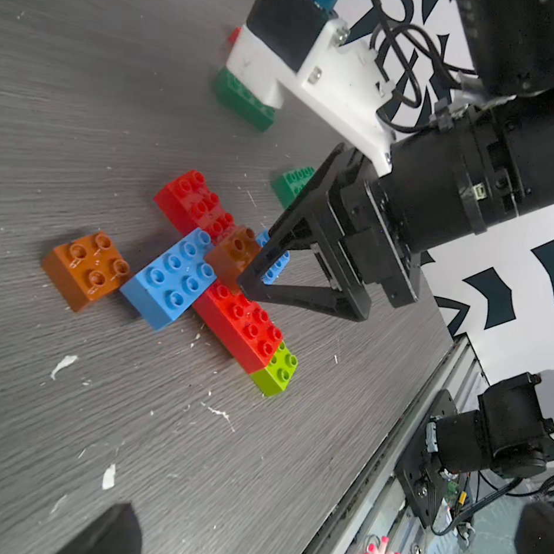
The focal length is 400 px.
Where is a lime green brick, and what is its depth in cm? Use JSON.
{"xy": [272, 377], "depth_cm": 29.4}
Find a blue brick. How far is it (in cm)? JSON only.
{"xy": [178, 277], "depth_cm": 24.2}
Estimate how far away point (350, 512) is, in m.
0.347
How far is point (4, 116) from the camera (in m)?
0.229
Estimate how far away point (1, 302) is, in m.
0.197
